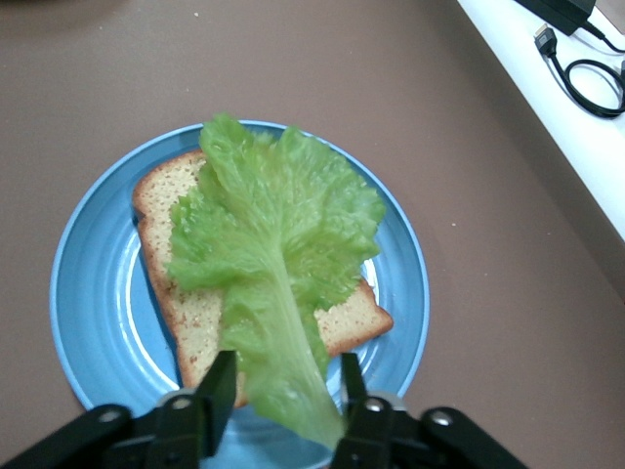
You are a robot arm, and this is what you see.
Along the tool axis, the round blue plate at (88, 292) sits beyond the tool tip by 3 centimetres.
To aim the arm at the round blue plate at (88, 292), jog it 10 centimetres left and 3 centimetres up.
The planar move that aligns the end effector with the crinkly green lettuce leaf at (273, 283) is 1 centimetre left and 4 centimetres up.
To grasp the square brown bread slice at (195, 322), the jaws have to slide left.
